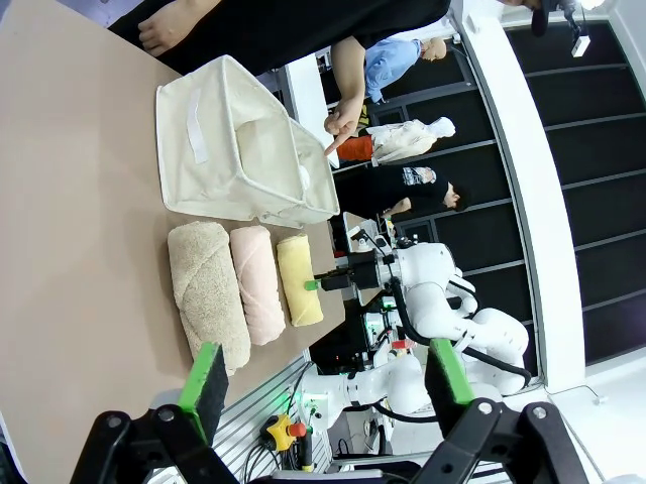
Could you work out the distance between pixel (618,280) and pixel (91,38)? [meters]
4.86 m
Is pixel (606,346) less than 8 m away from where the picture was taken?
Yes
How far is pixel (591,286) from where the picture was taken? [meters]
3.43 m
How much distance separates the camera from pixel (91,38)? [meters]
0.38 m
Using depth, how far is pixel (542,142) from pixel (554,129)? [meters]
0.27 m
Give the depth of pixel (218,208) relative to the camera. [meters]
0.60 m
